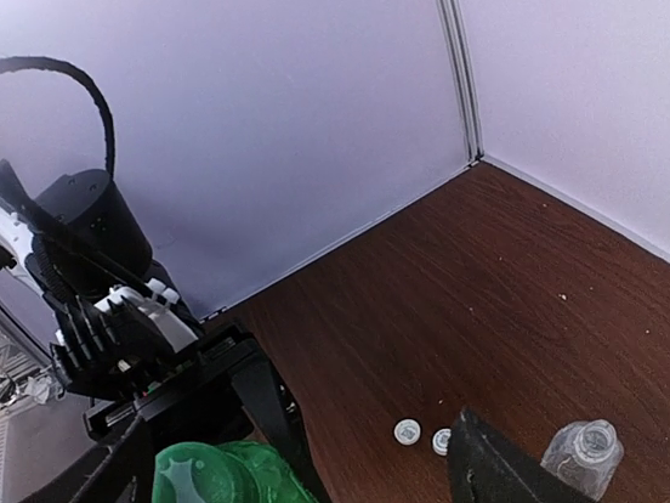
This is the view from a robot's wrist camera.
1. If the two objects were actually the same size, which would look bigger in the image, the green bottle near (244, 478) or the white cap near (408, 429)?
The green bottle.
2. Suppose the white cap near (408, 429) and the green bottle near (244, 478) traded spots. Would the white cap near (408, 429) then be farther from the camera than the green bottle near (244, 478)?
No.
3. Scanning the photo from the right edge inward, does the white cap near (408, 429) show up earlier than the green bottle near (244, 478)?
Yes.
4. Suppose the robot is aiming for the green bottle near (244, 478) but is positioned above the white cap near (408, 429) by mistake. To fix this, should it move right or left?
Left.
